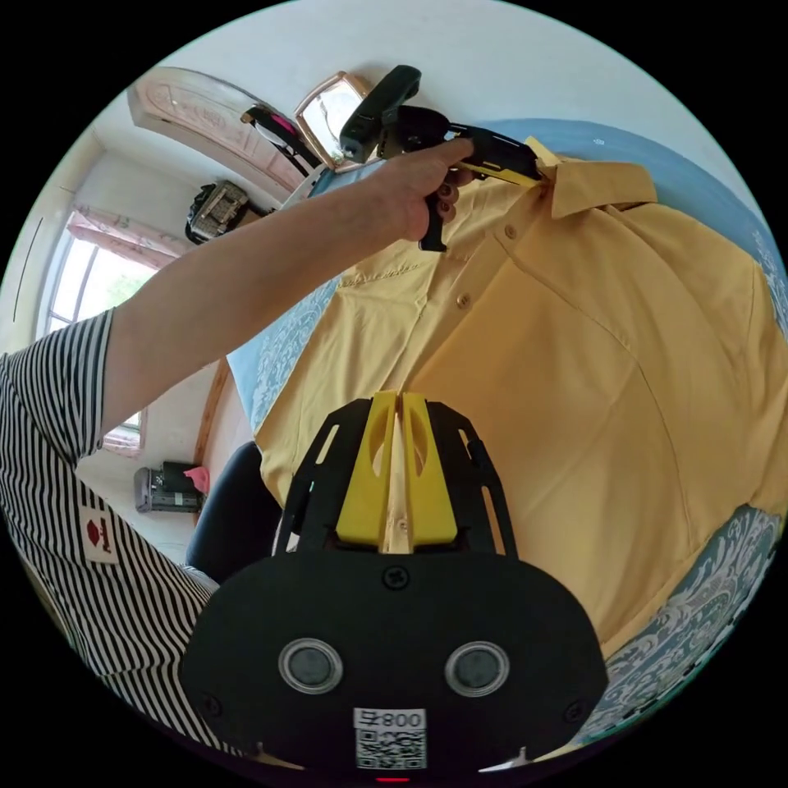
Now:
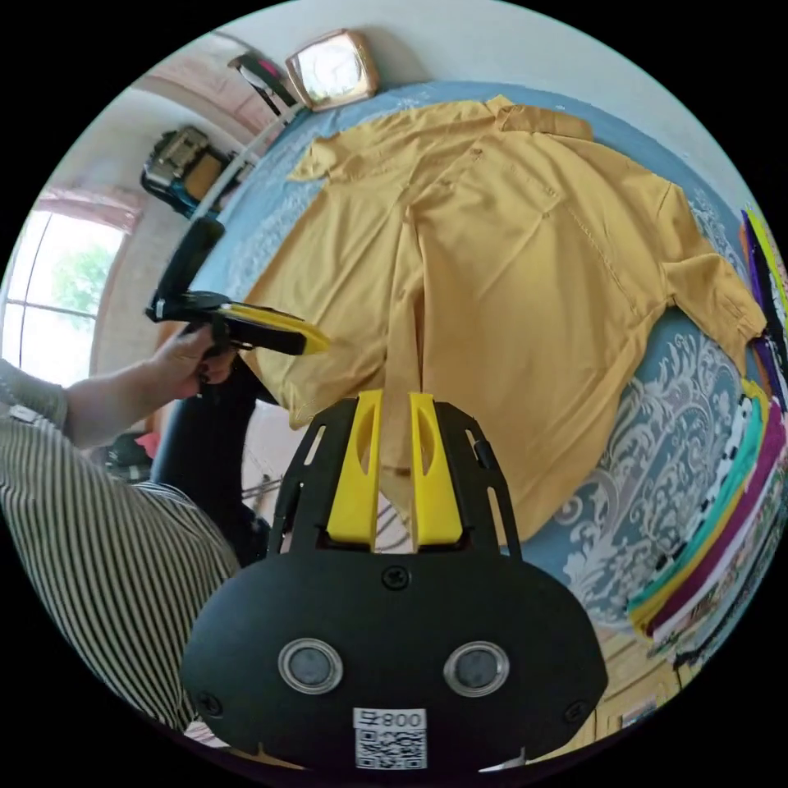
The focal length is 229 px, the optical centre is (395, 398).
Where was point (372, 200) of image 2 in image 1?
[386, 317]
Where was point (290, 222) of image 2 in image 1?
[308, 328]
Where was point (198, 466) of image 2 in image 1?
[226, 569]
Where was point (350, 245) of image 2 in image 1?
[362, 381]
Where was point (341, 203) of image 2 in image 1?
[355, 316]
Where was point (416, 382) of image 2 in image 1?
hidden
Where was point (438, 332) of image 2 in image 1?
hidden
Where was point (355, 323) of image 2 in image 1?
hidden
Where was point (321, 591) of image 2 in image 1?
on the gripper
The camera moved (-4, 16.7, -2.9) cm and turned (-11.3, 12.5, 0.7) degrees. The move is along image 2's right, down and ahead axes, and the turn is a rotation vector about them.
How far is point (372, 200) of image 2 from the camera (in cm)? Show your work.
In image 1: (386, 317)
Lens distortion: too large to triangulate
Depth ≈ 30.8 cm
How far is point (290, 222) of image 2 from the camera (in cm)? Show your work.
In image 1: (308, 328)
Lens distortion: too large to triangulate
Depth ≈ 38.8 cm
